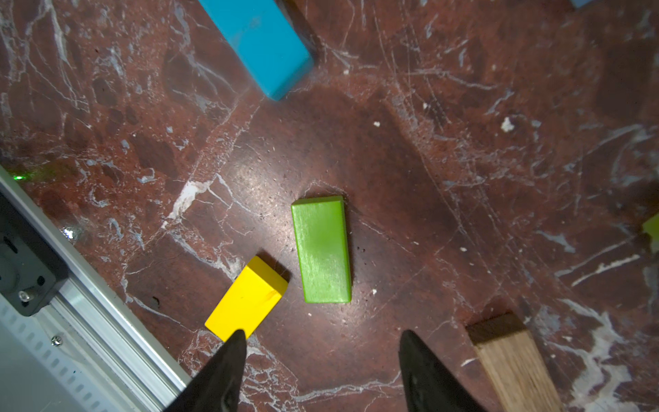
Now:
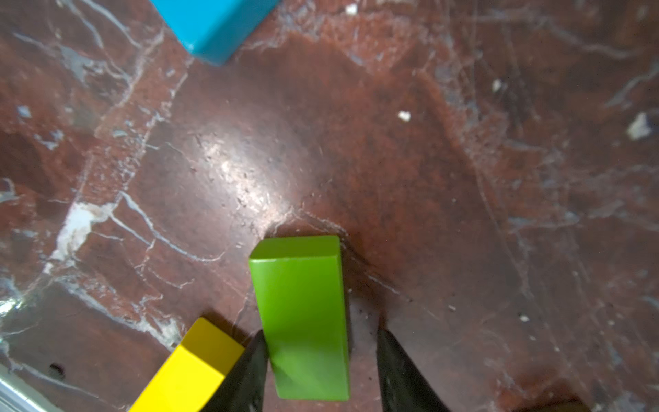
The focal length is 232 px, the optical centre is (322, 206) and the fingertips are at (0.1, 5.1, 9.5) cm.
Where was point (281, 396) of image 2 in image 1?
[308, 301]
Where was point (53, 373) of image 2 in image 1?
[152, 303]
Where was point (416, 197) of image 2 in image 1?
[387, 170]
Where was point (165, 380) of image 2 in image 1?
[233, 292]
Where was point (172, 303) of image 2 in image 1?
[238, 246]
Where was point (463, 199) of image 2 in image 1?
[414, 170]
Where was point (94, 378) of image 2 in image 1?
[180, 307]
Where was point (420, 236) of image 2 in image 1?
[391, 194]
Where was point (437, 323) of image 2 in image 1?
[408, 255]
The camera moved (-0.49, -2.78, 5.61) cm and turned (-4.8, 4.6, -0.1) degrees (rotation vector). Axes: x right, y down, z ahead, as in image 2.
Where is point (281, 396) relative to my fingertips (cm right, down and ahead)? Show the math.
Match in image 1: (308, 301)
Lens distortion: small
Without the rotation = (308, 301) rotated by (4.8, -4.6, 0.1) degrees = (290, 280)
Disparity in y = 280 - 396 = -116 px
Pixels from centre = 280 - 206 = 74 px
Depth = (focal length · move down - pixels from centre · move ahead) / disparity = (232 · (-2.78) - 74 · 5.61) / (-116) = (-644.96 - 415.14) / (-116) = -1060.1 / (-116) = 9.1 cm
Right of the camera ≈ -1.6 cm
Down from the camera ≈ 7.0 cm
Offset = (right, down, depth) - fingertips = (-1.6, 7.0, 9.1) - (0.1, 5.1, 9.5) = (-1.7, 1.9, -0.4) cm
Is that point where the fingertips would close? maybe
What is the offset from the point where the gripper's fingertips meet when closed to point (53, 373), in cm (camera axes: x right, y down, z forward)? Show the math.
Match in image 1: (152, 303)
Lens distortion: small
Without the rotation = (152, 303) rotated by (4.8, -4.6, 0.1) degrees = (128, 286)
Disparity in y = 286 - 373 = -87 px
Pixels from centre = 286 - 206 = 80 px
Depth = (focal length · move down - pixels from centre · move ahead) / disparity = (232 · (-2.78) - 80 · 5.61) / (-87) = (-644.96 - 448.8) / (-87) = -1093.76 / (-87) = 12.6 cm
Right of the camera ≈ -14.7 cm
Down from the camera ≈ 8.5 cm
Offset = (right, down, depth) - fingertips = (-14.7, 8.5, 12.6) - (0.1, 5.1, 9.5) = (-14.8, 3.4, 3.1) cm
Is that point where the fingertips would close? no
